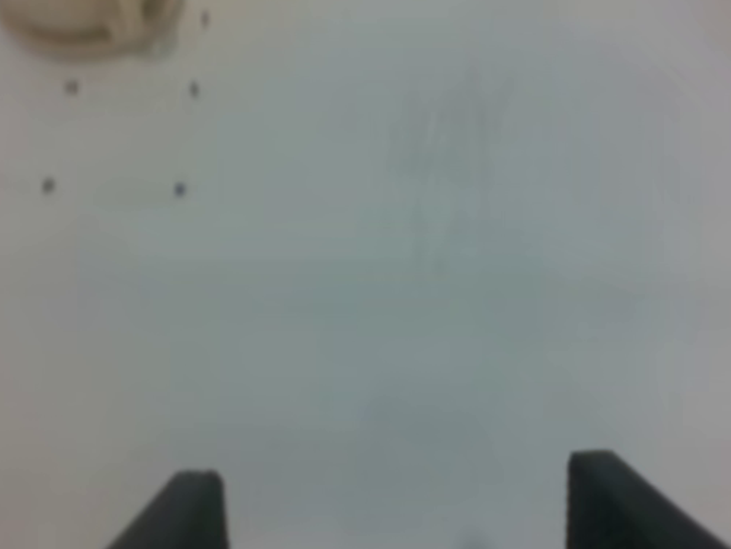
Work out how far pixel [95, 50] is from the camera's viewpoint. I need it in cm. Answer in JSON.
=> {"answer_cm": 51.2}
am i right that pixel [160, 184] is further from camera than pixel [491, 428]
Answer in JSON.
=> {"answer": true}
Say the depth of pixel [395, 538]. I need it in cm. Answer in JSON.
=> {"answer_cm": 36.6}
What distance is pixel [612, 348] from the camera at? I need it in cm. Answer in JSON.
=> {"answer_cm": 41.5}
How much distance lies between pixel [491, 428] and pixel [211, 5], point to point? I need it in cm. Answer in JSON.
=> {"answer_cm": 31.0}
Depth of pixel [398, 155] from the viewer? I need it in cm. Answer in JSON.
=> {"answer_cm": 47.8}
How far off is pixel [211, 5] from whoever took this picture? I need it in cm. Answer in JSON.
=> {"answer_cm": 53.7}
